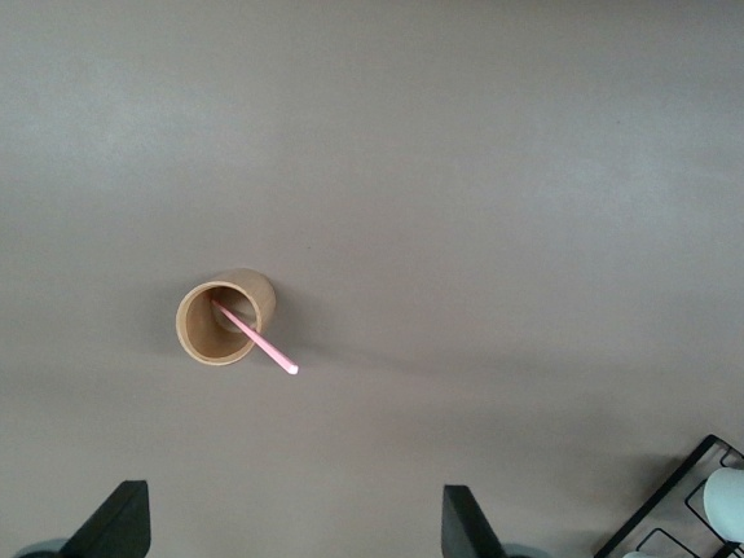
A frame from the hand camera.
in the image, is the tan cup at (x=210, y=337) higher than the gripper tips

yes

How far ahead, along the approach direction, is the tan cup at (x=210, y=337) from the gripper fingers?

377 mm

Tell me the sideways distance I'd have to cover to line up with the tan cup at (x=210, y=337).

left: 118 mm

